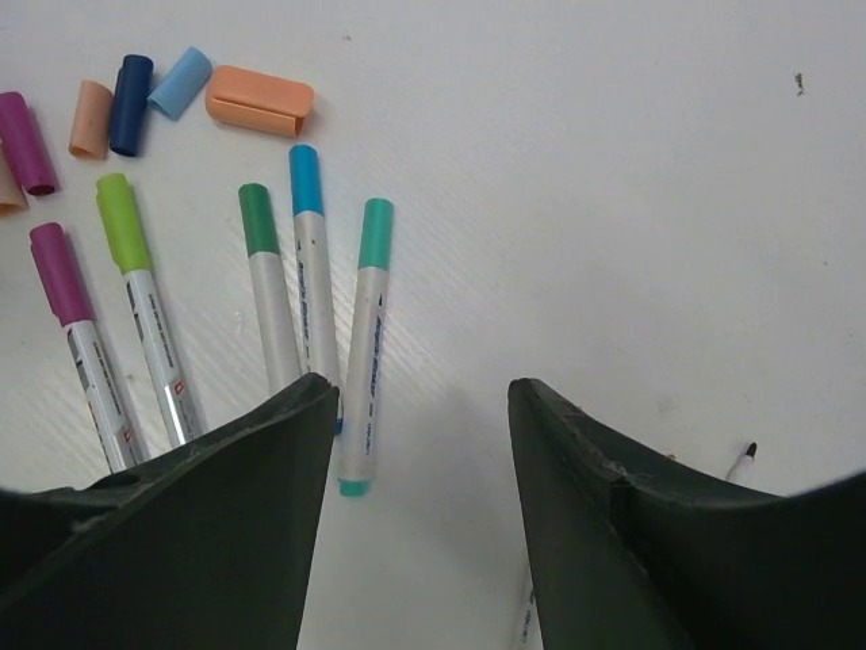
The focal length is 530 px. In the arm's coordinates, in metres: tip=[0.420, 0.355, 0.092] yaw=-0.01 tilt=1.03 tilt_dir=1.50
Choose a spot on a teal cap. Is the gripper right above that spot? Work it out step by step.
Teal cap: at (380, 209)
Where the gripper would land: (403, 393)
Error right in the picture ~ -0.012 m
Error up in the picture ~ 0.077 m
Picture right, in the arm's axes = (cos(yaw), sin(yaw)) = (cos(-0.01), sin(-0.01)) = (1.000, -0.010)
Picture up, in the arm's axes = (-sin(yaw), cos(yaw)) = (0.010, 1.000)
Move = error right * picture right + error up * picture up = -0.012 * (1.000, -0.010) + 0.077 * (0.010, 1.000) = (-0.011, 0.077) m
New position = tip + move = (0.420, 0.355) + (-0.011, 0.077) = (0.409, 0.432) m
Length of the move = sqrt((-0.011)**2 + 0.077**2) = 0.078 m
Lined up (within 0.02 m)? 0.078 >= 0.02, so no
